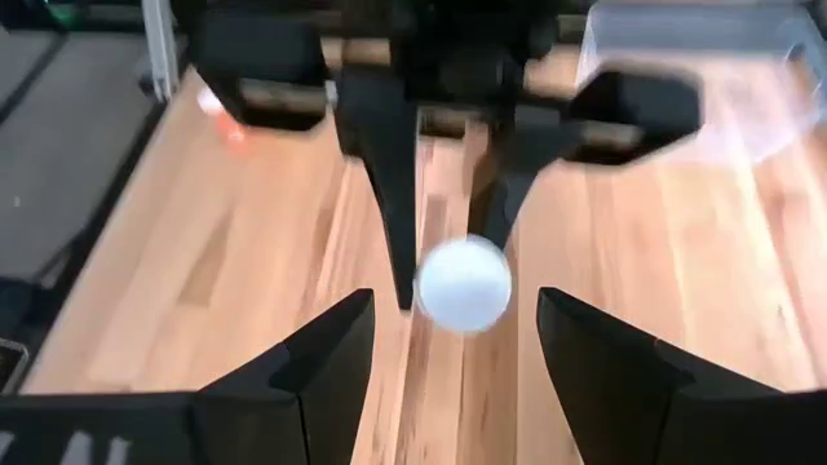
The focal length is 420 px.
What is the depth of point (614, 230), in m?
0.37
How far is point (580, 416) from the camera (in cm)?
8.3
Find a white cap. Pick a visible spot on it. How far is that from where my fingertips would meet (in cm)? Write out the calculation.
Where the fingertips would meet: at (462, 302), depth ≈ 10.9 cm
White cap: at (463, 278), depth ≈ 12.2 cm
Ahead = object depth - fingertip depth = 12.2 - 10.9 = 1.3 cm
Right of the fingertips ≈ 0.2 cm
Down from the fingertips ≈ -0.5 cm
Distance = √(ahead² + right² + down²) = √(1.3² + 0.2² + (-0.5)²) = 1.4 cm
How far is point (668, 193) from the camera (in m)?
0.39
